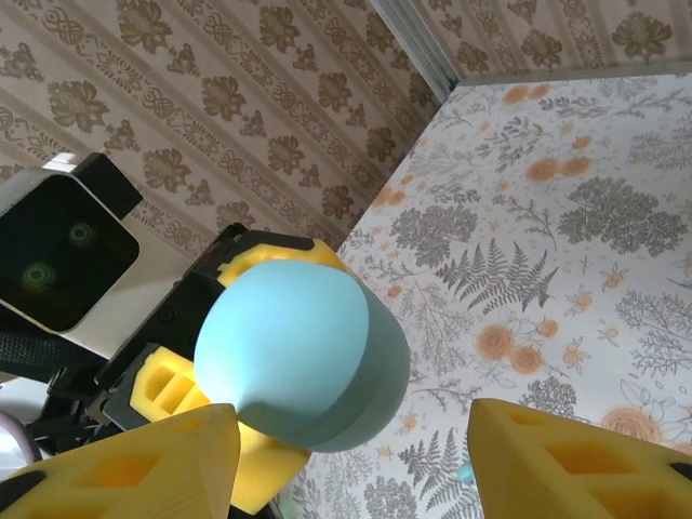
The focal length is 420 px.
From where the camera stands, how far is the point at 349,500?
0.473 meters

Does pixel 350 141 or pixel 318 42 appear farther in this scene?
pixel 350 141

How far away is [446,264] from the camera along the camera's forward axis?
22.27 inches

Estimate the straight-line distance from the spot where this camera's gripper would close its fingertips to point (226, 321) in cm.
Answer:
4.0

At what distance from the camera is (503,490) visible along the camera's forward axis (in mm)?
75

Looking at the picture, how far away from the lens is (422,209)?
25.94 inches

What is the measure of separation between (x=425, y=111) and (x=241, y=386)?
0.841 metres

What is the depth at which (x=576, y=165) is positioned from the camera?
51.1 centimetres

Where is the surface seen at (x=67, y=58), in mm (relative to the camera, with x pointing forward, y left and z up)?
(542, 366, 260)

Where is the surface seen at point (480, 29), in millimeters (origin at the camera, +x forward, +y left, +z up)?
(685, -215, 376)

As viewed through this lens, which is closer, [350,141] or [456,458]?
[456,458]

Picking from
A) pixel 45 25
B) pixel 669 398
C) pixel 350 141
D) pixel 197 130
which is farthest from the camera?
pixel 350 141

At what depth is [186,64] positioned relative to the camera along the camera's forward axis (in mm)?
613

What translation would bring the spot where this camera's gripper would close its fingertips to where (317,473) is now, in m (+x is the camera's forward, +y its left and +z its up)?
(0.429, 0.041, -0.230)

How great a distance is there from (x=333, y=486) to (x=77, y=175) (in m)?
0.468

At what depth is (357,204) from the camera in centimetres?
83.3

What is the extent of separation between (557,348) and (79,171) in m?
0.417

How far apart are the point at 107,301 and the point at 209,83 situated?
1.858 feet

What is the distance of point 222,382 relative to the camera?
0.100 metres

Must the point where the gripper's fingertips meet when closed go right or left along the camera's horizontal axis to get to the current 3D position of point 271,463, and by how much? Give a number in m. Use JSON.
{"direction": "left", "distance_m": 0.020}

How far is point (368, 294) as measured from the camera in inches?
3.68

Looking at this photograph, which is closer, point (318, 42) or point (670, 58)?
point (670, 58)

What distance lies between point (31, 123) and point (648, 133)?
2.476ft

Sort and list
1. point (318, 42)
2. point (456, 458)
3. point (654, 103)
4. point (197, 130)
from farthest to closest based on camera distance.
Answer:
point (318, 42) → point (197, 130) → point (654, 103) → point (456, 458)

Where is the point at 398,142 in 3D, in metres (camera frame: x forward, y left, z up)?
(0.840, -0.098, 0.233)

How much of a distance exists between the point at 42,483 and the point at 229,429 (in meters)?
0.033

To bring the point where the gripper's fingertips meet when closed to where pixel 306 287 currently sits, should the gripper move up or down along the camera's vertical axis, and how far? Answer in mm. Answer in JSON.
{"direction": "up", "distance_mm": 29}
